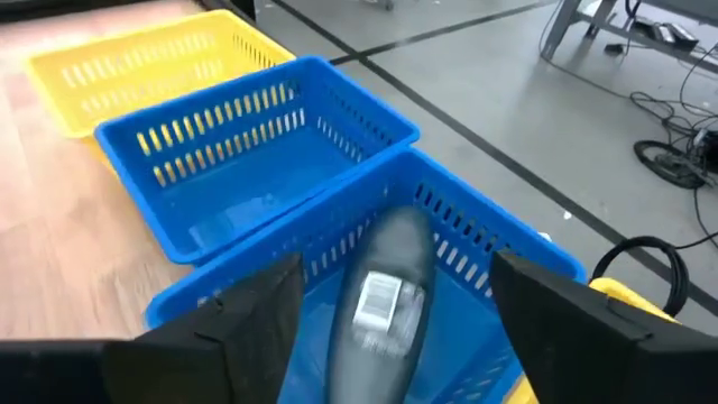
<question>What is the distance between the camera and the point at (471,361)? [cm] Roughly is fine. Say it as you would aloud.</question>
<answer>eighteen centimetres</answer>
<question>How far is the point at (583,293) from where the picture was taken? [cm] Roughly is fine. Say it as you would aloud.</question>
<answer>eight centimetres</answer>
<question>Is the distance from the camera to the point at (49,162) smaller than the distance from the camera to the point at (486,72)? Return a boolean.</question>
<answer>true</answer>
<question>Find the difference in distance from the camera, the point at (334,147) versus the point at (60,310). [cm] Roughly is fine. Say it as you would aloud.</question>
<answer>eight centimetres</answer>
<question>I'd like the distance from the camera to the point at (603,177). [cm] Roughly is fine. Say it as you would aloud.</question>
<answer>one hundred fifty-seven centimetres</answer>
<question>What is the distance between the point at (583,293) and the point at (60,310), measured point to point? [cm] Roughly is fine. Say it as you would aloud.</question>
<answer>twenty-four centimetres</answer>
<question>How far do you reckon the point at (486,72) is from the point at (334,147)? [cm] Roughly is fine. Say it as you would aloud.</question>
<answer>two hundred fourteen centimetres</answer>
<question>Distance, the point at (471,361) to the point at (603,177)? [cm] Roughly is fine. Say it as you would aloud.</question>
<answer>one hundred seventy-two centimetres</answer>
